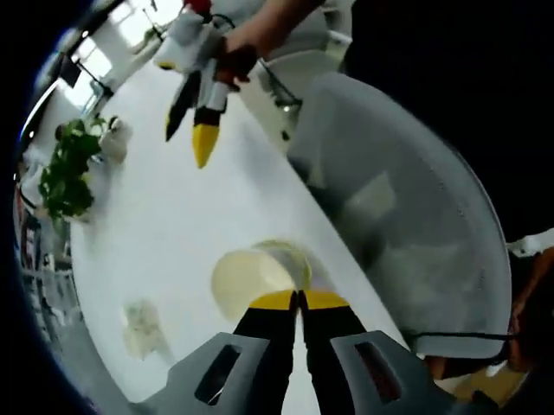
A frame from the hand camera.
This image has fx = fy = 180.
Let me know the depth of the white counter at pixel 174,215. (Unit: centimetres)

The white counter at pixel 174,215 sits about 30.3 centimetres away.

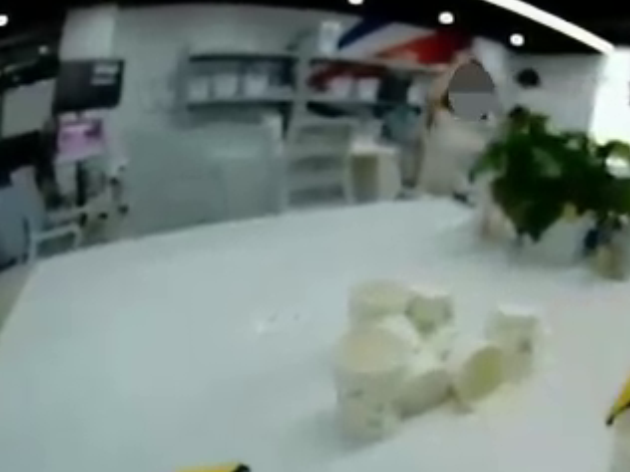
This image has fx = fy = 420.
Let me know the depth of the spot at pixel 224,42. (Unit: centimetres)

The spot at pixel 224,42 sits about 465.5 centimetres away.

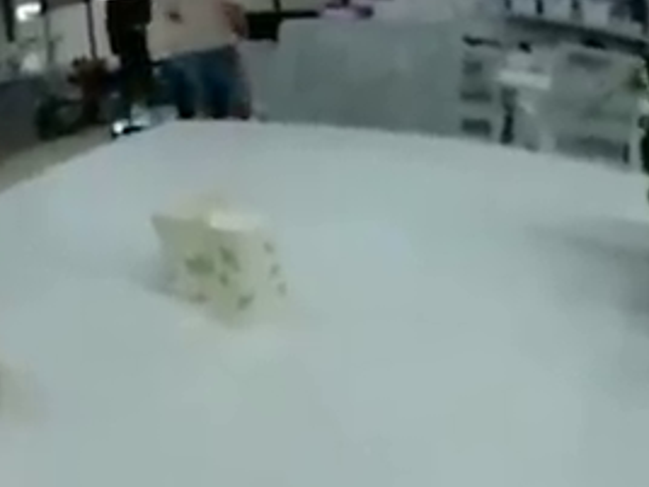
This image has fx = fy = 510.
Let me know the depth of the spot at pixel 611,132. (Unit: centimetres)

The spot at pixel 611,132 sits about 190.1 centimetres away.

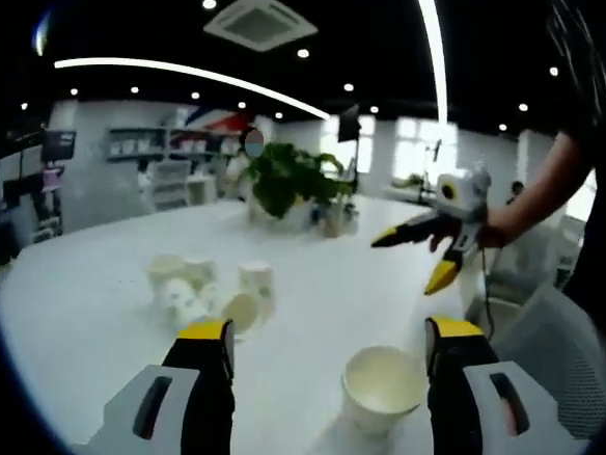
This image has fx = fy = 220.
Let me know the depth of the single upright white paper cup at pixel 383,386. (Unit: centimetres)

The single upright white paper cup at pixel 383,386 sits about 13.4 centimetres away.

